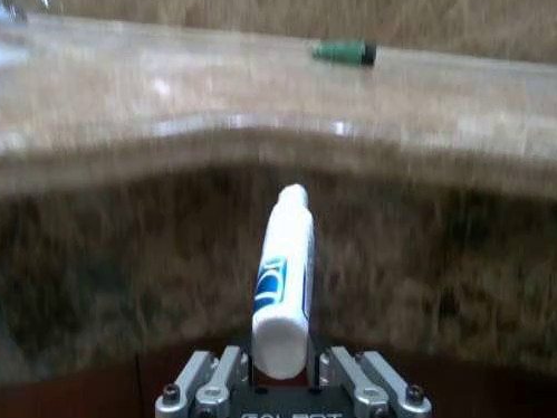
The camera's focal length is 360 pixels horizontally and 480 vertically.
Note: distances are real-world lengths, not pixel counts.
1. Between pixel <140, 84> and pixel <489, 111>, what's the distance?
Around 38.5 centimeters.
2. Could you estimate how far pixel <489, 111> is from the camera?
Around 41.6 centimeters.
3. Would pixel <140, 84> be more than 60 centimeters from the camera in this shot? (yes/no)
No.
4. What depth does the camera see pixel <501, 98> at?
Around 46.0 centimeters.
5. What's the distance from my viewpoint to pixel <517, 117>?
Around 40.9 centimeters.
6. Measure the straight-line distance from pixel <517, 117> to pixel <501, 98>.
Around 5.9 centimeters.
